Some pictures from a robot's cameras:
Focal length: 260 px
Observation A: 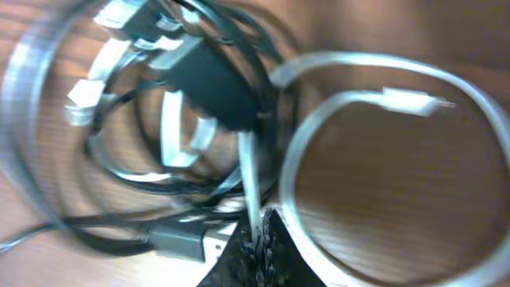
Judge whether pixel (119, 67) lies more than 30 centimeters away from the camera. No
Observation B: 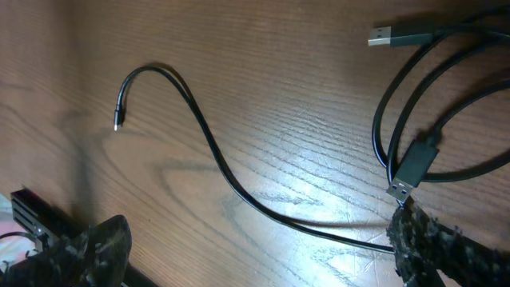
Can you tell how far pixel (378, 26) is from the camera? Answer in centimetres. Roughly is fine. 16 centimeters or so.
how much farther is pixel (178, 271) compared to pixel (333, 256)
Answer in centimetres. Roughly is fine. 10 centimeters farther.
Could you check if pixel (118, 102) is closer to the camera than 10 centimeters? No
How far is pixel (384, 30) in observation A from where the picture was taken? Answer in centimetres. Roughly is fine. Close to 12 centimeters.
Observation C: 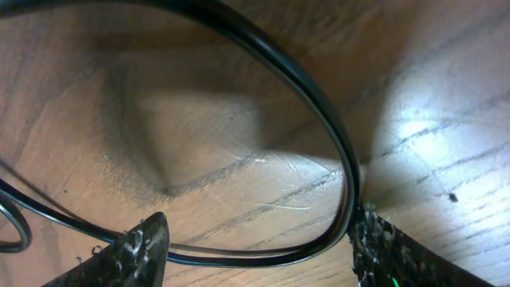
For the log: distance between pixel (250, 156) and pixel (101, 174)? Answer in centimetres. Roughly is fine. About 6 centimeters apart.
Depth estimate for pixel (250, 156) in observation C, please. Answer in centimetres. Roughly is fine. I'd estimate 8 centimeters.
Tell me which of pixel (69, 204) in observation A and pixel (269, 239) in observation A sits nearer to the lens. Pixel (269, 239) in observation A is nearer the lens.
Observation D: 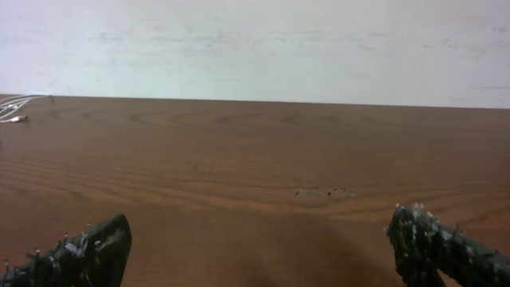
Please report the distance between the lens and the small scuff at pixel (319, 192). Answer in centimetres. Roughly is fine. That's 35 centimeters.
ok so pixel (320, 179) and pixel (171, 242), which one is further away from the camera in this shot Pixel (320, 179) is the more distant one.
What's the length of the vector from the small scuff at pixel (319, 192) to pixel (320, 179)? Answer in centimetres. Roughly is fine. Around 3 centimeters, point to point.
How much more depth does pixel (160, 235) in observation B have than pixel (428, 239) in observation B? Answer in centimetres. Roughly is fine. Pixel (160, 235) in observation B is 24 centimeters farther back.
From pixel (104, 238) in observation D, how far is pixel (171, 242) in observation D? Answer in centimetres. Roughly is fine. Somewhere around 23 centimeters.
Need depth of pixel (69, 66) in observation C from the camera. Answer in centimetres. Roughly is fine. It's about 7 centimeters away.
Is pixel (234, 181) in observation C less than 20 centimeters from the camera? Yes
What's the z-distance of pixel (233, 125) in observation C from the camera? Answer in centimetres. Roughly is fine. It's 8 centimeters away.
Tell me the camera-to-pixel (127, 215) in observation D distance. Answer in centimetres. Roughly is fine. It's 32 centimeters away.
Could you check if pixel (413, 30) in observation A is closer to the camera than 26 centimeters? Yes
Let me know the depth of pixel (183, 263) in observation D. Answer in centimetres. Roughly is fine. 27 centimeters from the camera.
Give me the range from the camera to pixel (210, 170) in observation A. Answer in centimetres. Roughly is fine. Around 14 centimeters.
